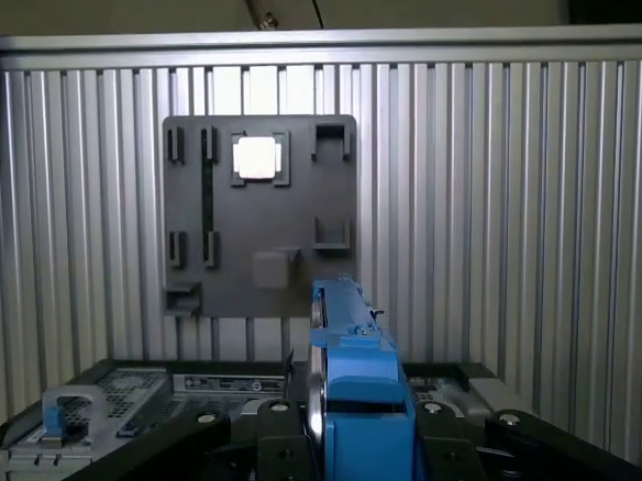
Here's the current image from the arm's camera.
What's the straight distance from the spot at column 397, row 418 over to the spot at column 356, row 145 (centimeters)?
39.1 centimeters
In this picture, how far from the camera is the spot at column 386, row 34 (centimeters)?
46.5 centimeters
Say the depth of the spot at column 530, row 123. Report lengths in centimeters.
47.0 centimeters
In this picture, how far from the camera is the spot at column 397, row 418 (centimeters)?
10.7 centimeters
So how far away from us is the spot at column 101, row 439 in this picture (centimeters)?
31.9 centimeters
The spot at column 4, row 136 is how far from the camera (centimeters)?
46.9 centimeters
